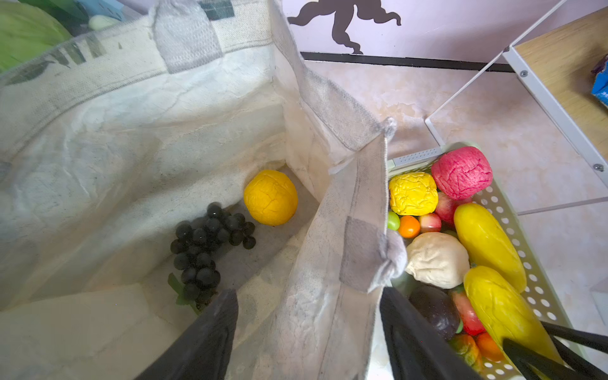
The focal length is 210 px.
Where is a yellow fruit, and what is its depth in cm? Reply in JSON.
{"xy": [271, 194], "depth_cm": 27.4}
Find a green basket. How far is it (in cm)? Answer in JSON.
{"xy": [539, 293], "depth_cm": 28.4}
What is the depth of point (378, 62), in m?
0.46
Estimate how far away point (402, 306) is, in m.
0.08
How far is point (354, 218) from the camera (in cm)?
12.6
